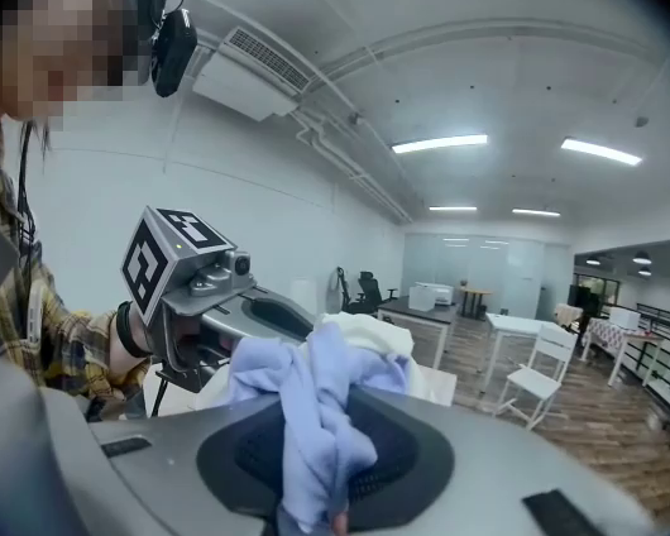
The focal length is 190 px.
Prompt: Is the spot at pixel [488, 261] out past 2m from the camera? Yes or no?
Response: Yes

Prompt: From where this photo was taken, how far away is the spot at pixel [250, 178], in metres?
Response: 2.0m

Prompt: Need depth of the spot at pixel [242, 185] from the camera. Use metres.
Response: 2.0m

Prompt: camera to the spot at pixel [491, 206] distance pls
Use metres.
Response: 4.3m

